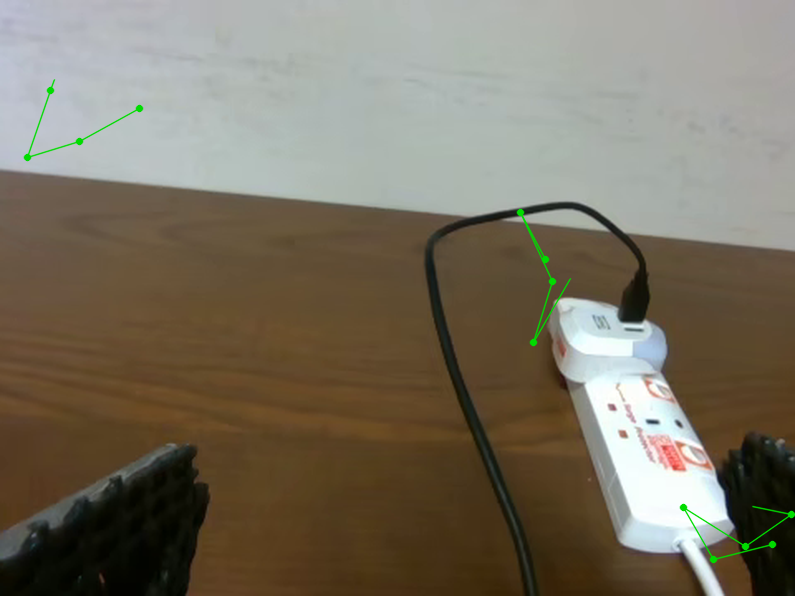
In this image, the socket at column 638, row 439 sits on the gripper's right.
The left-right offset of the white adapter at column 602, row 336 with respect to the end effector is 4 inches right.
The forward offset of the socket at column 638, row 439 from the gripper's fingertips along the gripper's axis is 7 inches.
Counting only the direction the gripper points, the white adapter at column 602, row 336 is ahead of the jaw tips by 9 inches.
